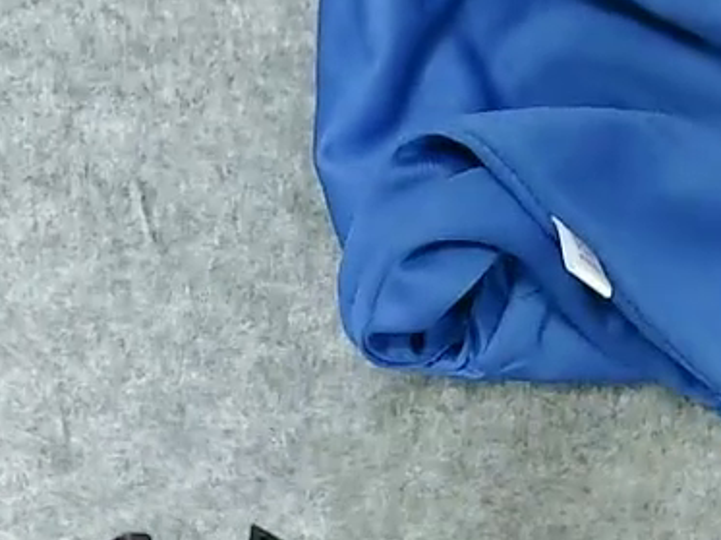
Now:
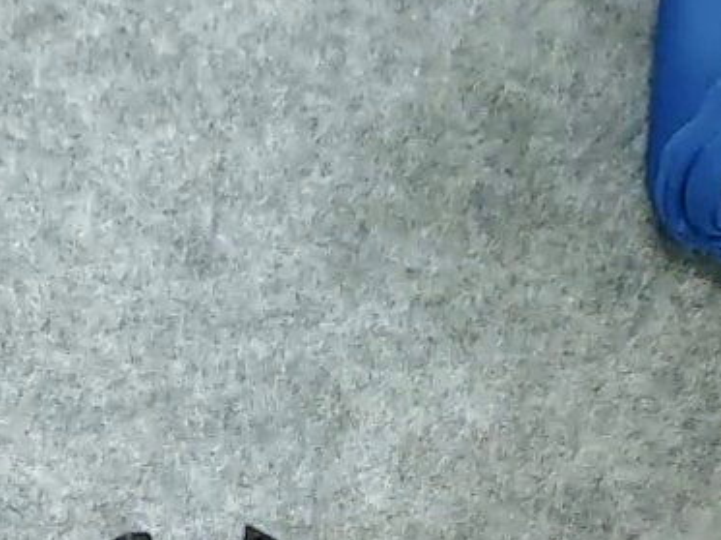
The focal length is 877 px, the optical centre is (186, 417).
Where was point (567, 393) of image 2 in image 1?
[379, 497]
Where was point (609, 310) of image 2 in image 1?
[391, 427]
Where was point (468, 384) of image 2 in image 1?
[298, 506]
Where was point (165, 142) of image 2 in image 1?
[15, 378]
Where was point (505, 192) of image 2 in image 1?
[281, 358]
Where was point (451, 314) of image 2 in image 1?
[268, 456]
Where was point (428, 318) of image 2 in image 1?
[251, 463]
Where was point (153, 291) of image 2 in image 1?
[33, 487]
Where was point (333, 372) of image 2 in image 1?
[189, 519]
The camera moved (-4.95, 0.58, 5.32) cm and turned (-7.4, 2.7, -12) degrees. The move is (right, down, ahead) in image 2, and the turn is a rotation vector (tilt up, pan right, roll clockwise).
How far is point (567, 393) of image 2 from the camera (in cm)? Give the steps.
Match in image 1: (379, 497)
Lens distortion: small
Corrected for the turn = (379, 497) rotated by (7.4, -2.7, 12) degrees = (327, 418)
Parallax in x = 327 - 567 = -240 px
Pixels from centre = 327 - 186 = 141 px
Depth = (focal length * move right - pixels from centre * move ahead) / parallax = (877 * (-4.95) - 141 * 5.32) / (-240) = (-4341.15 - 750.12) / (-240) = -5091.27 / (-240) = 21.2 cm
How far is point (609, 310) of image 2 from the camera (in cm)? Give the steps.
Match in image 1: (391, 427)
Lens distortion: small
Corrected for the turn = (391, 427) rotated by (7.4, -2.7, 12) degrees = (354, 353)
Parallax in x = 354 - 609 = -255 px
Pixels from centre = 354 - 186 = 168 px
Depth = (focal length * move right - pixels from centre * move ahead) / parallax = (877 * (-4.95) - 168 * 5.32) / (-255) = (-4341.15 - 893.76) / (-255) = -5234.91 / (-255) = 20.5 cm
